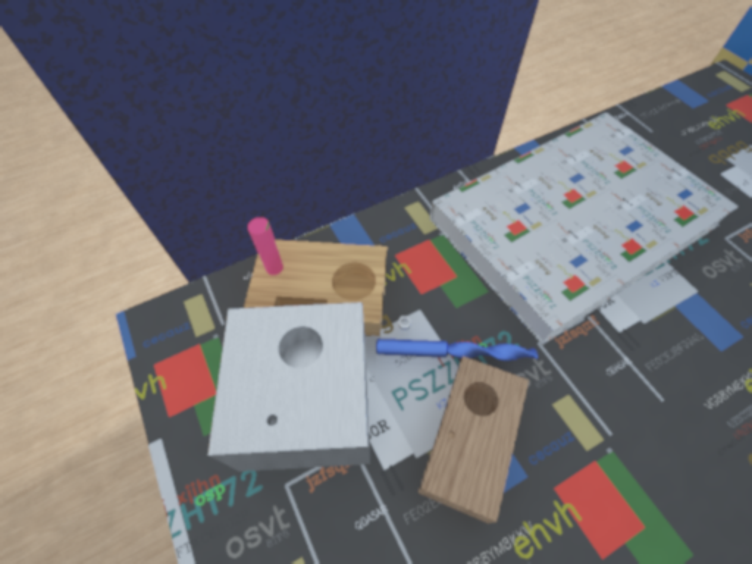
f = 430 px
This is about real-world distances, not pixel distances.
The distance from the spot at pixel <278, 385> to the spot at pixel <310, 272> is 11.5 cm.
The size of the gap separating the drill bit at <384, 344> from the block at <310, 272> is 0.5 cm.
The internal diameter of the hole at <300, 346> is 2.9 cm.
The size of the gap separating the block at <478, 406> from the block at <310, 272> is 6.6 cm.
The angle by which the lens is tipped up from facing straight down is 31°.
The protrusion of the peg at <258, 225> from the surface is 5.5 cm.
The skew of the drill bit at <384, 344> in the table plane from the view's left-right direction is 3°.
